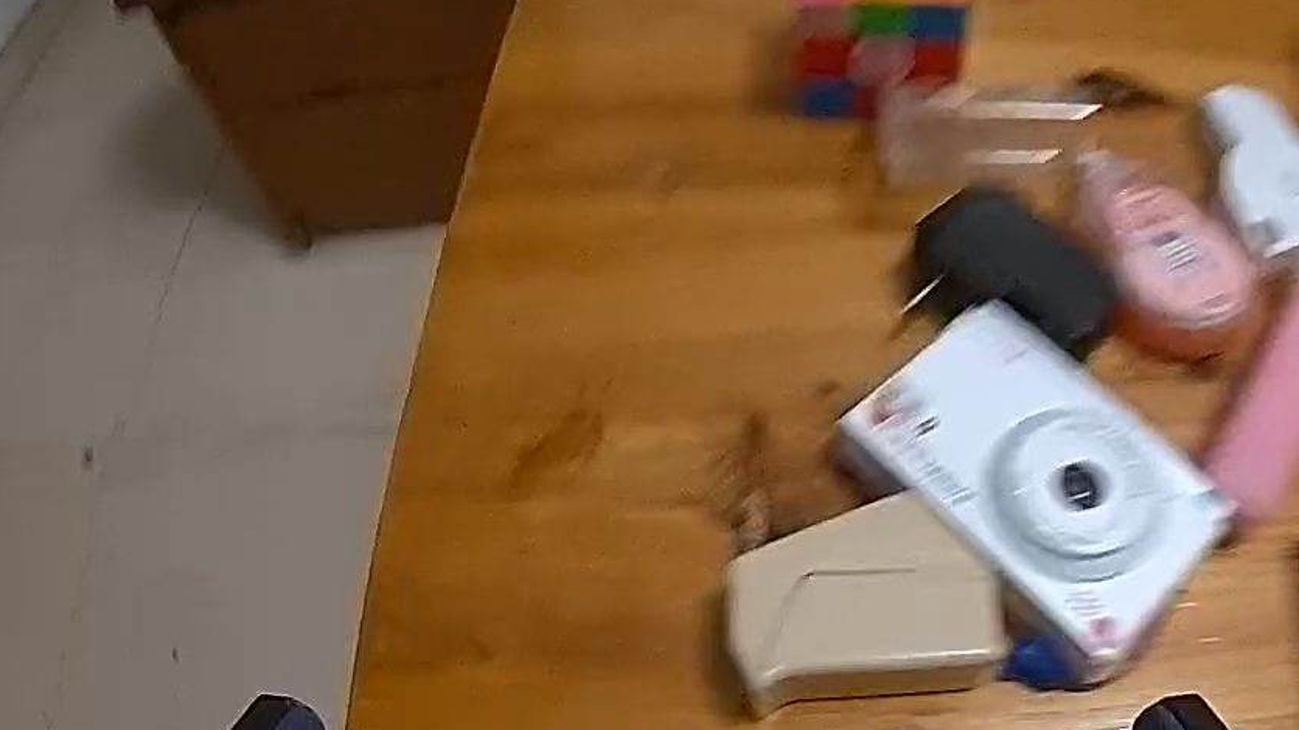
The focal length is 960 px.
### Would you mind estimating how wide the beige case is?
4.1 centimeters

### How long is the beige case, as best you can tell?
5.9 centimeters

